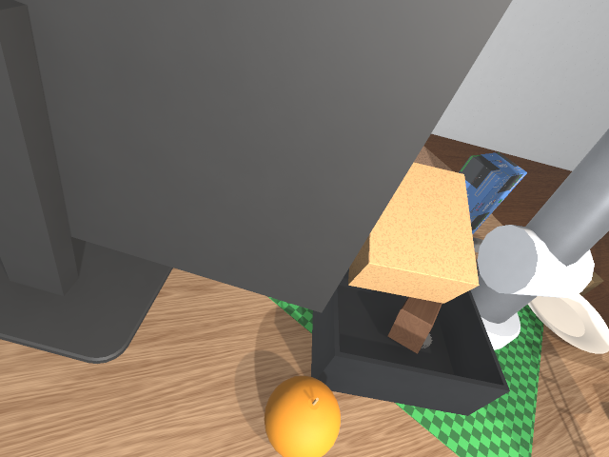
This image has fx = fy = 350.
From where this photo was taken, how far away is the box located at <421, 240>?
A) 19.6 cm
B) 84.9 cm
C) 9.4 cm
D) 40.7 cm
D) 40.7 cm
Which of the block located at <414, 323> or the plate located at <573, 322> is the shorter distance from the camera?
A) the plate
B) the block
B) the block
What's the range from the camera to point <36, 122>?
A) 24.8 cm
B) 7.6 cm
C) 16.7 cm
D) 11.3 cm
A) 24.8 cm
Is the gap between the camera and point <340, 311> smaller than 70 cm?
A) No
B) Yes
B) Yes
